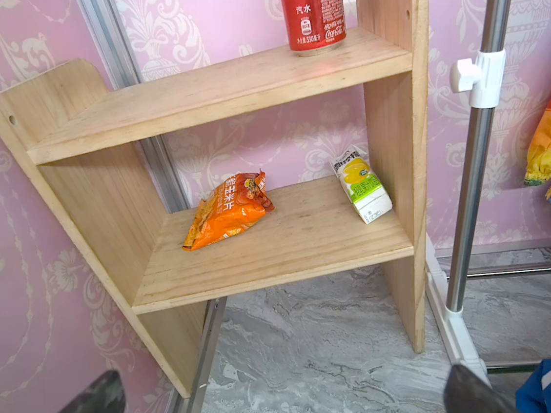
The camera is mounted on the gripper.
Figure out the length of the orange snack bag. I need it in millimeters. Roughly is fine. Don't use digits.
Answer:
one hundred forty-three millimetres
